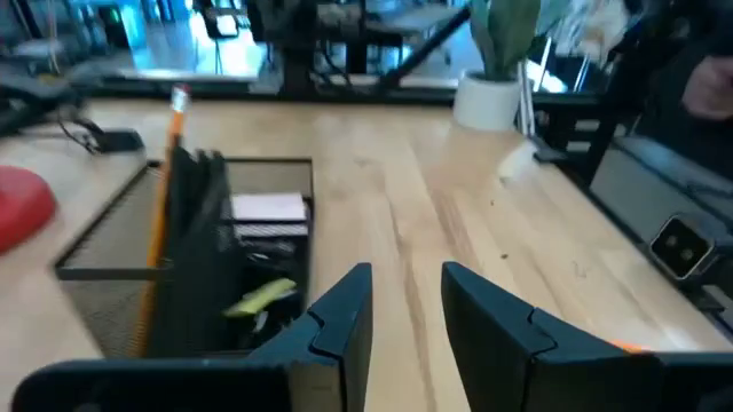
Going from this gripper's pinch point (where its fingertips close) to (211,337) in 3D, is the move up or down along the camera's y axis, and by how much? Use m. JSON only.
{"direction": "down", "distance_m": 0.056}

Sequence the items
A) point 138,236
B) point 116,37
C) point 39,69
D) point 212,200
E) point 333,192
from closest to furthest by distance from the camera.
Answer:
point 138,236 < point 212,200 < point 333,192 < point 39,69 < point 116,37

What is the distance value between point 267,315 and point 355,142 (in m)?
0.330

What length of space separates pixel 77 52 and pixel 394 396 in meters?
4.865

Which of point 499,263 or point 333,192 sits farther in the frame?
point 333,192

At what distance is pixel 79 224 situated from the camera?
0.342 meters

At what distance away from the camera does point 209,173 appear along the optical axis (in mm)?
236

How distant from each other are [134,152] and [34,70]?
13.248 ft

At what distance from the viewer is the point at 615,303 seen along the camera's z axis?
0.294 m

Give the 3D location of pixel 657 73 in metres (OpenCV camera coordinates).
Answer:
(0.505, -0.240, 0.643)

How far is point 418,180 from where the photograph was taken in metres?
0.442

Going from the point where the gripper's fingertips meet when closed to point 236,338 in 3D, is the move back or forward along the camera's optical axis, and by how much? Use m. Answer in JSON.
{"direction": "forward", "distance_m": 0.117}

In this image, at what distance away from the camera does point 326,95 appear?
637 mm

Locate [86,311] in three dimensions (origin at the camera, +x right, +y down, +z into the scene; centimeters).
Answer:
(-13.3, 4.8, 17.3)

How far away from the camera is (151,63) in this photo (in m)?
3.440

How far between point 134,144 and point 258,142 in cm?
14.6

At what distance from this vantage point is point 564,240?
0.359 meters

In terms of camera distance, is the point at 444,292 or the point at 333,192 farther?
the point at 333,192

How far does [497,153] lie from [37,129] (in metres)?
0.631

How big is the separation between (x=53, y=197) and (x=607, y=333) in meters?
0.502

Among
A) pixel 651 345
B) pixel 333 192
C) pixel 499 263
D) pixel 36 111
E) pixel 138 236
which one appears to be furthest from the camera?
pixel 36 111

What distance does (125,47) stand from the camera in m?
3.962

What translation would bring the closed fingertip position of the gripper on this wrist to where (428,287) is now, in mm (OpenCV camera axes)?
(38, 43, 189)

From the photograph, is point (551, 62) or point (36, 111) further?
point (551, 62)

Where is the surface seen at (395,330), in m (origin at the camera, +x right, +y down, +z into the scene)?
(0.019, 0.085, 0.264)

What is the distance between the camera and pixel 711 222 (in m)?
0.305

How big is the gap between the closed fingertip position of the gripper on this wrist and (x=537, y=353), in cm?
5.5
